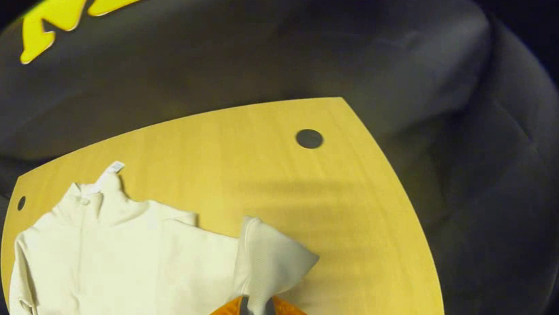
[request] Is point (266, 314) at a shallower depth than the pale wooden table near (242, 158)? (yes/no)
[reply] Yes
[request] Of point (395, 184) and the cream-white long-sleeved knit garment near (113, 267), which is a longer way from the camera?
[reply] point (395, 184)
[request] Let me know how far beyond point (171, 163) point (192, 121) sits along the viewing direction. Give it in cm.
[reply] 8.9
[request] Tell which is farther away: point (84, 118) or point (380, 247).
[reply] point (84, 118)
